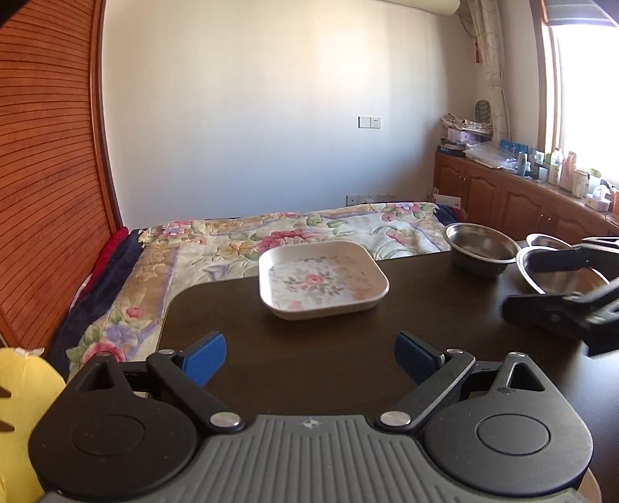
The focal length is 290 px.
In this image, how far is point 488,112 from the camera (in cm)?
173.7

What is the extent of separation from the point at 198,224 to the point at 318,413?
1.219 metres

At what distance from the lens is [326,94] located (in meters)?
1.736

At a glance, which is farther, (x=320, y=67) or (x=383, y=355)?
(x=320, y=67)

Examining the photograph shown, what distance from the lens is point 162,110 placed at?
1549 millimetres

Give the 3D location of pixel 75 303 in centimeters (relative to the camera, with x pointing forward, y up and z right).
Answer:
(62.7, -10.2, -69.9)

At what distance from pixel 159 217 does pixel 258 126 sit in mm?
972

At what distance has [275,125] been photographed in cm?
178.7

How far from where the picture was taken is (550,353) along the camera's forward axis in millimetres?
229

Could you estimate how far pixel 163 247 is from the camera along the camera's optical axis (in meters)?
1.016

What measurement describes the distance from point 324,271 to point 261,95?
1.770 meters

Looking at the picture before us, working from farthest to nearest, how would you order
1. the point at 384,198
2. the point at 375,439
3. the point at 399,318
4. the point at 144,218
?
the point at 384,198, the point at 144,218, the point at 399,318, the point at 375,439

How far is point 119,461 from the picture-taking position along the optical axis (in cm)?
3.9

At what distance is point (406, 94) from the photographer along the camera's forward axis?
5.931 feet

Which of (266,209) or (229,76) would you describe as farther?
(266,209)

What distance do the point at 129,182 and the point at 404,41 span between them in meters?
2.299

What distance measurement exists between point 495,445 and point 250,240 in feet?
3.751

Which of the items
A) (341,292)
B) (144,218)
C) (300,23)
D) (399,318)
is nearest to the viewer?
(399,318)

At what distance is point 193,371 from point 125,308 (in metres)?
0.718

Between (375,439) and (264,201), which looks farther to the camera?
(264,201)

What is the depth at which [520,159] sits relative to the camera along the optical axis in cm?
131.0

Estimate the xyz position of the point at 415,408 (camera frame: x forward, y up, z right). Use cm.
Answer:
(6.5, -3.6, 2.6)

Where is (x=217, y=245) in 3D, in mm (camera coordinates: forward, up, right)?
(1103, 94, -380)
